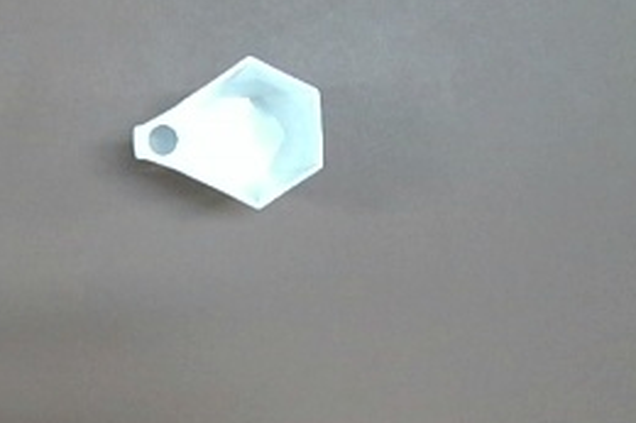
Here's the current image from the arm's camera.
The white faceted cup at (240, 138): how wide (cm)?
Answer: ~10.0 centimetres
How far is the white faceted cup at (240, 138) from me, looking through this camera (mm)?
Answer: ~616 millimetres
